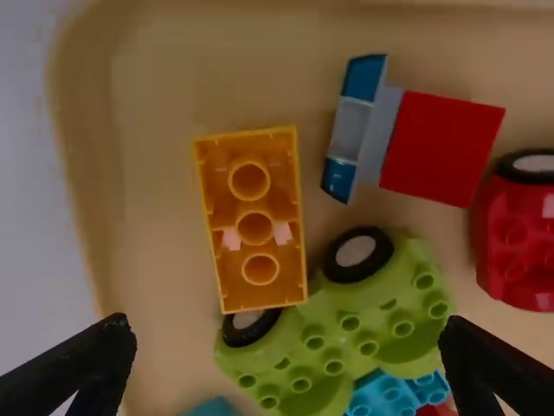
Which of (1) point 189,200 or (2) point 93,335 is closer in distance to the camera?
(2) point 93,335

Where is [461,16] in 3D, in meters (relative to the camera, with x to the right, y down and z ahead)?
(0.062, -0.069, 0.118)

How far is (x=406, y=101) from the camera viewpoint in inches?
4.30

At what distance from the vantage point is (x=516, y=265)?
0.136 m

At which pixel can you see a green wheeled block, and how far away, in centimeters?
(338, 342), 14.0 centimeters

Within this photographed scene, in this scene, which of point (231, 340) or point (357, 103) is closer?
point (357, 103)

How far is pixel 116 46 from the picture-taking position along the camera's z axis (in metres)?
0.109

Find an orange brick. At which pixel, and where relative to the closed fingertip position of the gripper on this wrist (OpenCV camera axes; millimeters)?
[253, 204], offset (-11, -37, 21)

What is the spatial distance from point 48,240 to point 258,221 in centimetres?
8.6

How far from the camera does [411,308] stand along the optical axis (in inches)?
5.39

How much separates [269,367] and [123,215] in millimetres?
84

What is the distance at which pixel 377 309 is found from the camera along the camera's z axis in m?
0.136

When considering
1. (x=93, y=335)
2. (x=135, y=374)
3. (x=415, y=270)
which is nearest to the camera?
(x=93, y=335)

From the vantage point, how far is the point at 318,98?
12.3cm

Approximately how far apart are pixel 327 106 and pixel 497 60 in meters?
0.067

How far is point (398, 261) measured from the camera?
129mm

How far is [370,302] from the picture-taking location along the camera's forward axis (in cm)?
13.1

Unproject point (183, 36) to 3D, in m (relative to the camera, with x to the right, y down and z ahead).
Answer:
(-0.033, -0.058, 0.111)

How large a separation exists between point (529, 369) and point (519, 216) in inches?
3.25
